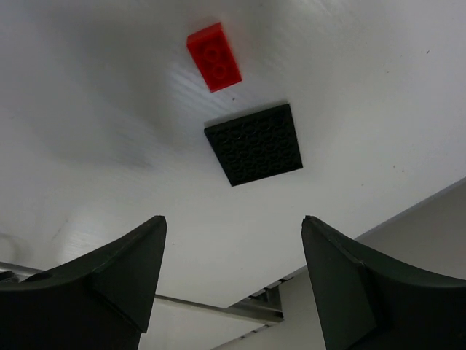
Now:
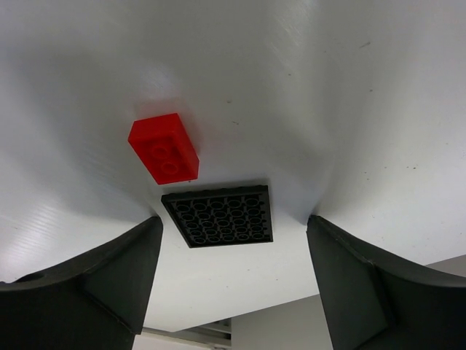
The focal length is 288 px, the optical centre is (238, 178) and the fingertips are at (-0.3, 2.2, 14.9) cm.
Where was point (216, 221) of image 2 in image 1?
[251, 150]
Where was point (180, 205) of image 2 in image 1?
[219, 135]
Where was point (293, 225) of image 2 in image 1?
[317, 146]
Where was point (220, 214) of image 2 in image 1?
[254, 140]
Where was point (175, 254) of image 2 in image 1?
[221, 196]
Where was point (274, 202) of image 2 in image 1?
[297, 122]
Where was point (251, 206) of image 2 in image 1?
[278, 127]
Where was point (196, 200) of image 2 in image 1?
[232, 128]
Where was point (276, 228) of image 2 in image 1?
[303, 152]
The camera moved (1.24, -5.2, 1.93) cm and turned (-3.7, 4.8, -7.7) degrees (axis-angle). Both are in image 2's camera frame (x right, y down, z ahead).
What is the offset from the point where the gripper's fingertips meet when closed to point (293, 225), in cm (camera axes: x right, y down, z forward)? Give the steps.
In image 1: (317, 146)
Lens distortion: small
Without the rotation = (317, 146) rotated by (3.7, -4.8, 7.7) degrees = (297, 137)
Shift in y = 137 - 225 = -88 px
Pixels from centre = 137 - 178 = -41 px
Depth = (focal length * move down - pixels from centre * move ahead) / shift = (288 * (-5.2) - (-41) * 1.93) / (-88) = (-1497.6 - (-79.13)) / (-88) = -1418.47 / (-88) = 16.1 cm
Right of the camera = (x - centre x) * depth / focal length = (293 - 238) * 16.1 / 288 = 3.1 cm
Down from the camera = (y - centre y) * depth / focal length = (225 - 178) * 16.1 / 288 = 2.6 cm
Offset = (right, down, depth) - fingertips = (3.1, 2.6, 16.1) - (-0.3, 2.2, 14.9) = (3.4, 0.4, 1.2) cm
Between the fingers? maybe
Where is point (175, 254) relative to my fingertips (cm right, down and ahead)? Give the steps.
In image 1: (221, 196)
Lens distortion: small
Without the rotation = (221, 196) rotated by (3.7, -4.8, 7.7) degrees = (196, 173)
Shift in y = 173 - 254 = -81 px
Pixels from centre = 173 - 178 = -5 px
Depth = (focal length * move down - pixels from centre * move ahead) / shift = (288 * (-5.2) - (-5) * 1.93) / (-81) = (-1497.6 - (-9.65)) / (-81) = -1487.95 / (-81) = 18.4 cm
Right of the camera = (x - centre x) * depth / focal length = (175 - 238) * 18.4 / 288 = -4.0 cm
Down from the camera = (y - centre y) * depth / focal length = (254 - 178) * 18.4 / 288 = 4.9 cm
Offset = (right, down, depth) - fingertips = (-4.0, 4.9, 18.4) - (-0.3, 2.2, 14.9) = (-3.7, 2.7, 3.5) cm
Between the fingers? no
